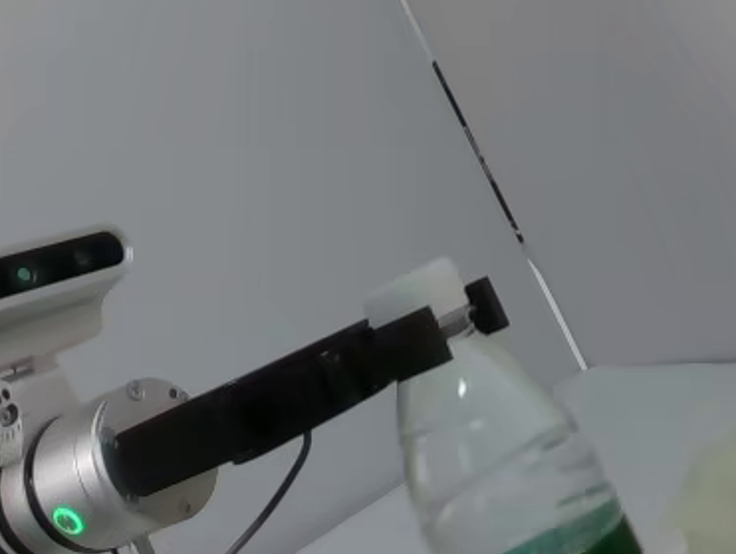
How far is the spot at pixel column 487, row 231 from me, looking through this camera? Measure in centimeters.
The camera is 99.3 centimeters from the spot at pixel column 487, row 231.
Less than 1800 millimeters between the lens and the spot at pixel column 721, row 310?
yes
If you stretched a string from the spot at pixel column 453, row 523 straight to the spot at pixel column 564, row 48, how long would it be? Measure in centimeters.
Straight line: 52.8 centimeters.
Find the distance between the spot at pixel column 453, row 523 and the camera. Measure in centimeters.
It's about 37.6 centimeters away.
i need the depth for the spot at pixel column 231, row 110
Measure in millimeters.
I'd estimate 919 millimeters.
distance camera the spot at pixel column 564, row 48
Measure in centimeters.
I'd estimate 83.5 centimeters.
